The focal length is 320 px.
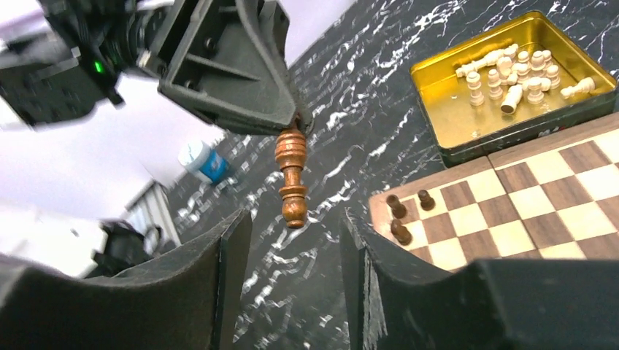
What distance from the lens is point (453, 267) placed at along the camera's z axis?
30.5 cm

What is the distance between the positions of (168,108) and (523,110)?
0.67 m

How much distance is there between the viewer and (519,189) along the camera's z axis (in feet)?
1.03

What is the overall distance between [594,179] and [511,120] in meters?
0.12

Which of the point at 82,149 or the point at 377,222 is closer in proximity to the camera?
the point at 377,222

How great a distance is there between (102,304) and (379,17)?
0.74 m

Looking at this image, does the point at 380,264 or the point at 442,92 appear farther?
the point at 442,92

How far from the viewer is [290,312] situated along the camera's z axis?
1.303ft

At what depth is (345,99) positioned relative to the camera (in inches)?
22.68

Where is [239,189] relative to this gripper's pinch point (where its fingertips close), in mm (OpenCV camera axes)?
(-123, 4, 439)

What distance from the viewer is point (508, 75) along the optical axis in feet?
1.31

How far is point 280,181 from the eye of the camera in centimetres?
54.3

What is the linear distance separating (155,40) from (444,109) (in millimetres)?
381

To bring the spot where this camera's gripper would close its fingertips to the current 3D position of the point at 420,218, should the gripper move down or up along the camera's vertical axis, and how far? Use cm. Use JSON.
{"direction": "down", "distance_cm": 2.7}

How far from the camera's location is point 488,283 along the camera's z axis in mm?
33

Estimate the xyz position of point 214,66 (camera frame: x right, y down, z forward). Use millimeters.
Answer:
(-55, -65, 184)

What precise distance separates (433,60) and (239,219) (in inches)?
16.76

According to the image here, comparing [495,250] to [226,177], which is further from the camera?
[226,177]

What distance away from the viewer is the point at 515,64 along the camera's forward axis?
39.9 centimetres

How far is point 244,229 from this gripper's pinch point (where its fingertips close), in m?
0.03

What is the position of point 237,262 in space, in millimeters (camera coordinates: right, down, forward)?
(-28, 33, 122)

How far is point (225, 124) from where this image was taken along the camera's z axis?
0.21 meters

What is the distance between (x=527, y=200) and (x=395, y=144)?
0.19m

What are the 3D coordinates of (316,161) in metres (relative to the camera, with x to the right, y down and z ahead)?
(0.011, -0.028, 0.524)

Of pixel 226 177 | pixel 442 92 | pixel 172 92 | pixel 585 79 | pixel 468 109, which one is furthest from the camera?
pixel 226 177

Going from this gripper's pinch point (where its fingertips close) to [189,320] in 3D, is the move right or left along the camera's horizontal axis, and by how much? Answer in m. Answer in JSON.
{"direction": "left", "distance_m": 0.020}

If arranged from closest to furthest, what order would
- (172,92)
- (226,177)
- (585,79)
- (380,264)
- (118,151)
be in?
(380,264), (172,92), (585,79), (226,177), (118,151)
